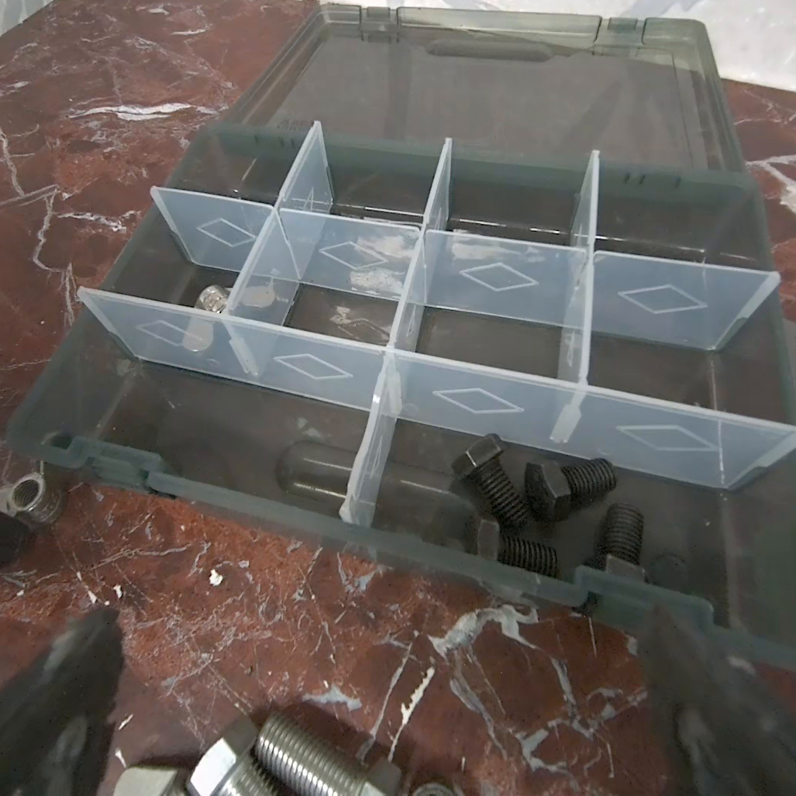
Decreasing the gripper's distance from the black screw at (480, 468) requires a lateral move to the right.
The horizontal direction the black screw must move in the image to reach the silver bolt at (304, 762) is left.
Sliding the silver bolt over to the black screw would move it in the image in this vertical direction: up.
